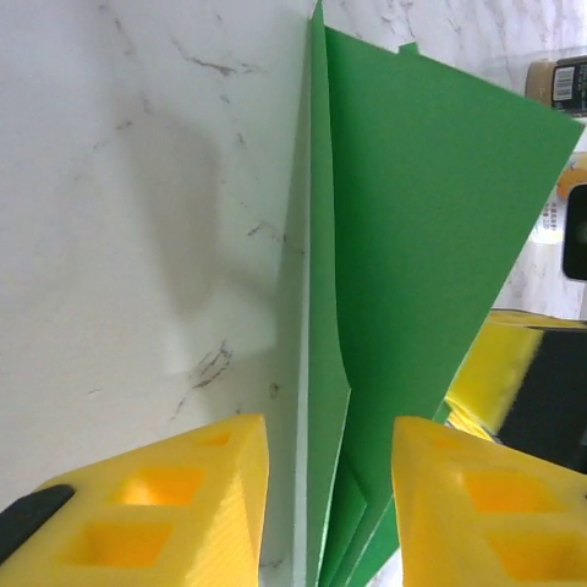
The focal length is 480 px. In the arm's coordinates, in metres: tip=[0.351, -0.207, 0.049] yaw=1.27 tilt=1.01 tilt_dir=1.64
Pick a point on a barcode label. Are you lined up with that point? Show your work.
Barcode label: at (563, 78)
Spot straight below the gripper: (198, 393)
Offset right in the picture ≈ 0.265 m
Offset up in the picture ≈ 0.118 m
Picture right, in the arm's axes = (cos(yaw), sin(yaw)) = (cos(1.27), sin(1.27)) = (0.296, 0.955)
Picture up, in the arm's axes = (-sin(yaw), cos(yaw)) = (-0.955, 0.296)
Move = offset right × picture right + offset up × picture up = 0.265 × (0.296, 0.955) + 0.118 × (-0.955, 0.296) = (-0.034, 0.288) m
New position = tip + move = (0.351, -0.207) + (-0.034, 0.288) = (0.317, 0.081) m
Length of the move = √((-0.034)² + 0.288²) = 0.290 m
Lined up (within 0.02 m)? 0.290 ≥ 0.02, so no
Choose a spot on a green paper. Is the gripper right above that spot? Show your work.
Green paper: at (438, 165)
Spot straight below the gripper: (198, 393)
Offset right in the picture ≈ 0.036 m
Offset up in the picture ≈ 0.054 m
Picture right, in the arm's axes = (cos(yaw), sin(yaw)) = (cos(1.27), sin(1.27)) = (0.296, 0.955)
Picture up, in the arm's axes = (-sin(yaw), cos(yaw)) = (-0.955, 0.296)
Move = offset right × picture right + offset up × picture up = 0.036 × (0.296, 0.955) + 0.054 × (-0.955, 0.296) = (-0.041, 0.050) m
New position = tip + move = (0.351, -0.207) + (-0.041, 0.050) = (0.310, -0.157) m
Length of the move = √((-0.041)² + 0.050²) = 0.065 m
Lined up (within 0.02 m)? 0.065 ≥ 0.02, so no
